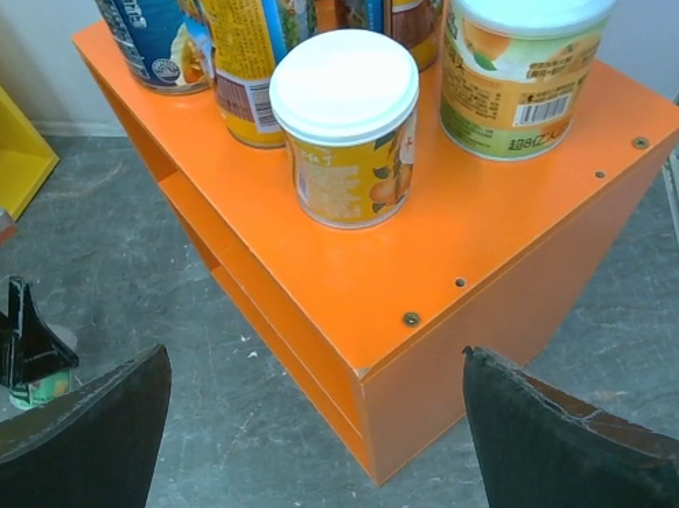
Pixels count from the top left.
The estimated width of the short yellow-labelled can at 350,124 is 6.0 cm.
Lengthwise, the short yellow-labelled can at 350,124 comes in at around 9.3 cm.
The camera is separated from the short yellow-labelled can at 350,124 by 22.3 cm.
